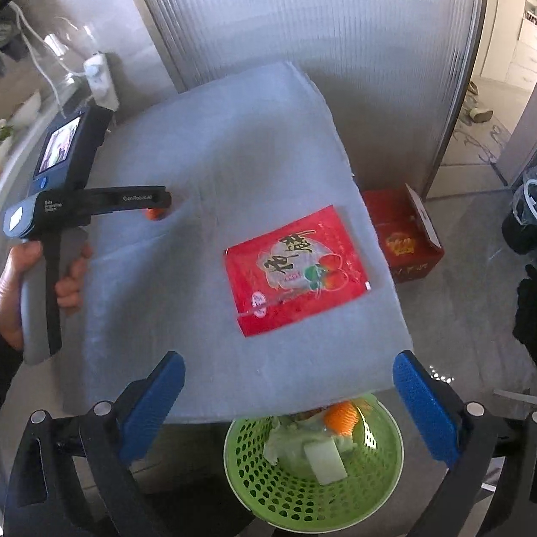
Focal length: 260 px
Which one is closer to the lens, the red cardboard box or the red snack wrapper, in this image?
red snack wrapper
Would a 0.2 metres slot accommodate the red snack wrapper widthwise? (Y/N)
Y
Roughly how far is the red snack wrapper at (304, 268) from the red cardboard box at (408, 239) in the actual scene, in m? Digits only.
0.681
